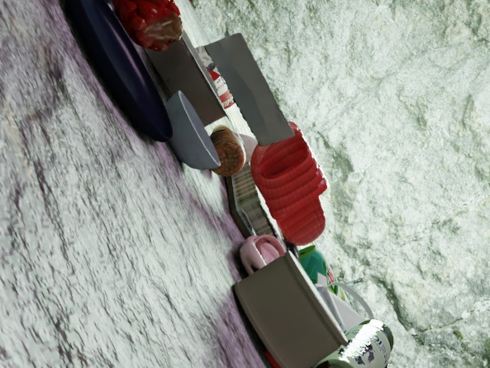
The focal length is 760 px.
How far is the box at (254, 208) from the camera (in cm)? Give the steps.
Edges: (247, 164), (282, 240)
True size ≈ 13.6 cm
Size in the image = √((282 − 247)² + (240 − 164)²) = 84 px
Distance from the camera = focal length × true size ÷ size in the image = 760 × 13.6 ÷ 84 = 123.0 cm
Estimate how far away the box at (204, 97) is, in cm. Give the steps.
Edges: (146, 51), (292, 134)
True size ≈ 25.1 cm
Size in the image = √((292 − 146)² + (134 − 51)²) = 168 px
Distance from the camera = focal length × true size ÷ size in the image = 760 × 25.1 ÷ 168 = 113.5 cm
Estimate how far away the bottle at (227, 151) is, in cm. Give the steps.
Edges: (224, 125), (229, 176)
True size ≈ 8.2 cm
Size in the image = √((229 − 224)² + (176 − 125)²) = 51 px
Distance from the camera = focal length × true size ÷ size in the image = 760 × 8.2 ÷ 51 = 122.2 cm
